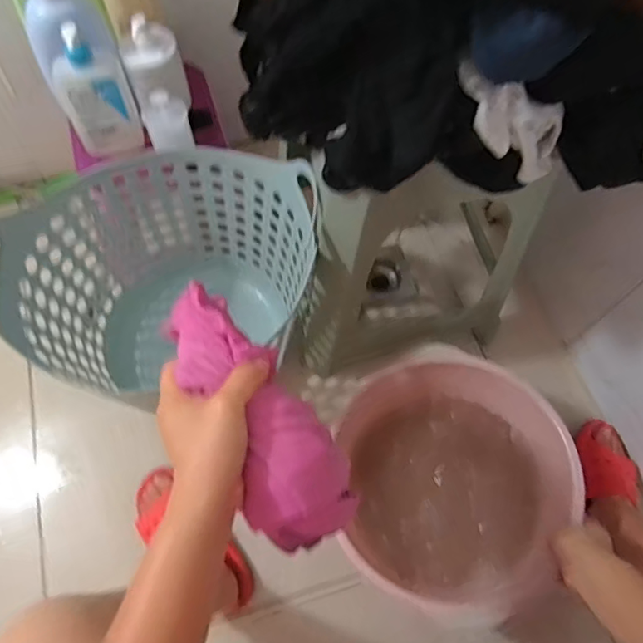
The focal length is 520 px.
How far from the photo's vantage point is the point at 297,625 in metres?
0.813

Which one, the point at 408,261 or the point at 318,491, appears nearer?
the point at 318,491

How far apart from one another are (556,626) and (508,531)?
0.145m

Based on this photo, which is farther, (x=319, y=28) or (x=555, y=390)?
(x=555, y=390)

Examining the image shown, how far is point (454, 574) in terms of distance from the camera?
771mm

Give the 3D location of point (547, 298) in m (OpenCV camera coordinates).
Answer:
(0.437, -0.044, 1.007)

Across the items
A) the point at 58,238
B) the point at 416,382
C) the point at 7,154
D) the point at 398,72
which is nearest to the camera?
the point at 398,72

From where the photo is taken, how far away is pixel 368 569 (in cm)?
69.1

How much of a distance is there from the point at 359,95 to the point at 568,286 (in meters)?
0.664

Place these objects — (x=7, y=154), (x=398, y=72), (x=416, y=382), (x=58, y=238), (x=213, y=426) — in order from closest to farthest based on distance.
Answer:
(x=213, y=426), (x=398, y=72), (x=58, y=238), (x=416, y=382), (x=7, y=154)

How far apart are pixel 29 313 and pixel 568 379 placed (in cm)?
94.0

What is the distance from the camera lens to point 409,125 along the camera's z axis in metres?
0.453

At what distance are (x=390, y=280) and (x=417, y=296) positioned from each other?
6.9 cm

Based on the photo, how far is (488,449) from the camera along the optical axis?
0.850m

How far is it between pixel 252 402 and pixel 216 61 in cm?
76.0

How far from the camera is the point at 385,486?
2.736 ft

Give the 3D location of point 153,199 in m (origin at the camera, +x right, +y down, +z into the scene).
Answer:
(-0.276, -0.199, 0.852)

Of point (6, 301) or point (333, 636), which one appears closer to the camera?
point (6, 301)

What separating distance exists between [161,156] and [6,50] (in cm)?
31.1

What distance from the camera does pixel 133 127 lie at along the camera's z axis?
0.781 meters

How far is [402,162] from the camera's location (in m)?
0.460

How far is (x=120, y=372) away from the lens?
97.1 centimetres

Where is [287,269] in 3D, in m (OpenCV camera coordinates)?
(-0.057, -0.088, 0.884)
